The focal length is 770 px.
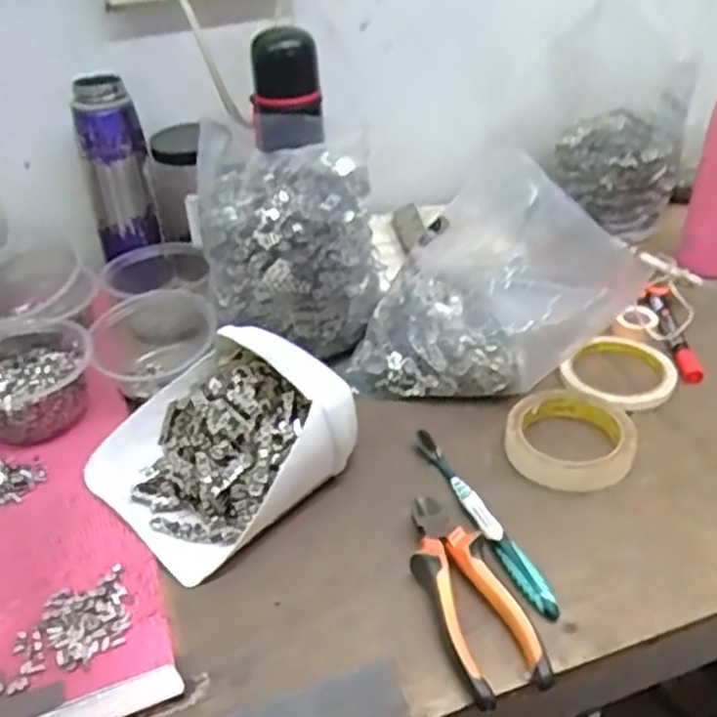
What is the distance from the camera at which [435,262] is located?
28.83 inches

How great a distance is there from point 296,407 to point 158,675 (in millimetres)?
204

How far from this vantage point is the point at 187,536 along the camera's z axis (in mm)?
550

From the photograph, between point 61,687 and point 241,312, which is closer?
point 61,687

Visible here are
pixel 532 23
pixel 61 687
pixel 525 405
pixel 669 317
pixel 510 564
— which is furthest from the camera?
pixel 532 23

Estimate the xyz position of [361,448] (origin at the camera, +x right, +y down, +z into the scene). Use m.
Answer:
(0.003, 0.075, 0.637)

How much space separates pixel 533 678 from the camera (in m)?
0.456

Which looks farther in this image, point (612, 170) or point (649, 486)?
point (612, 170)

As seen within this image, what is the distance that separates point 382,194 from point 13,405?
54.7cm

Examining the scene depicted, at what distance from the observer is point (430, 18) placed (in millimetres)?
915

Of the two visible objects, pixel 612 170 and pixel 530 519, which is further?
pixel 612 170

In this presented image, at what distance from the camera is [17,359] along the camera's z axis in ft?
2.164

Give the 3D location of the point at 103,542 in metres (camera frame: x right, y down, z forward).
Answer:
(-0.180, 0.130, 0.543)

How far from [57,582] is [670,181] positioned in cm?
74.8

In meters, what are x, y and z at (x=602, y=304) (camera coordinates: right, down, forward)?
(0.186, -0.041, 0.587)

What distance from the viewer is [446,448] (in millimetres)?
611

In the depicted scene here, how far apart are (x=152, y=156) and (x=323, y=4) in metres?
0.238

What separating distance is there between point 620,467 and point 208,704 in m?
0.339

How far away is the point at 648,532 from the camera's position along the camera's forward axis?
1.773ft

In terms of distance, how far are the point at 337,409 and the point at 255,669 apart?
18.2cm

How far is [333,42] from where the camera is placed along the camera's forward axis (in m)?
0.843

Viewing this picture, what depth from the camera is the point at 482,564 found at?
50.4 cm

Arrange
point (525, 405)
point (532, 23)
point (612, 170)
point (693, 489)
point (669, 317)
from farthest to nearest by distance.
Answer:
point (532, 23) → point (612, 170) → point (669, 317) → point (525, 405) → point (693, 489)
